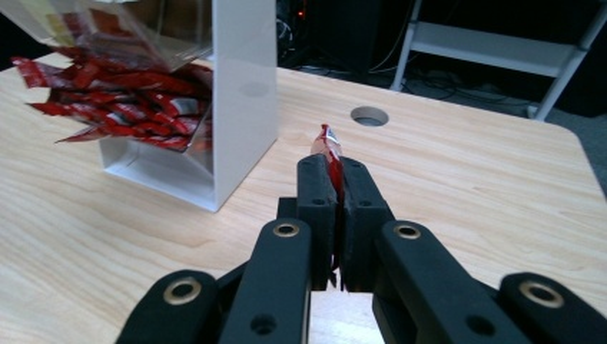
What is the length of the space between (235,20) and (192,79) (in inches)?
2.25

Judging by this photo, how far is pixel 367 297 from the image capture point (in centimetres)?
22.5

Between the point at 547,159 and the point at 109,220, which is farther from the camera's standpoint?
the point at 547,159

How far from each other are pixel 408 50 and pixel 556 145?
1417mm

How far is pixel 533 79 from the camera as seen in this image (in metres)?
1.803

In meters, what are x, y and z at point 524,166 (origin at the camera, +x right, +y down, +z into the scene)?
(0.245, -0.005, 0.341)

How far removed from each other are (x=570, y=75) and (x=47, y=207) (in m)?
1.913

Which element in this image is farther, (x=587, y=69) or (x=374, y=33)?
(x=587, y=69)

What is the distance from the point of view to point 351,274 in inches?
3.22

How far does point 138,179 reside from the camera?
12.01 inches

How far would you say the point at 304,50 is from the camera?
1.894 meters

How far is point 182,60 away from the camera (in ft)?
0.651

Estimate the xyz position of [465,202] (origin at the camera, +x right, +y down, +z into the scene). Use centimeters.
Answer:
(15.7, 3.0, 29.8)

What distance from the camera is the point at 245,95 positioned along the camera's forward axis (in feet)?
0.879

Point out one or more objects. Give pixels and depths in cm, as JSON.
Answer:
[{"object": "box", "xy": [236, 92], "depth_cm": 25.4}]

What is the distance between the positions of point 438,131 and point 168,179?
1.046ft

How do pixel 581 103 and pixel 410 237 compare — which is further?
pixel 581 103

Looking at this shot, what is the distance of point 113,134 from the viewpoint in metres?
0.210
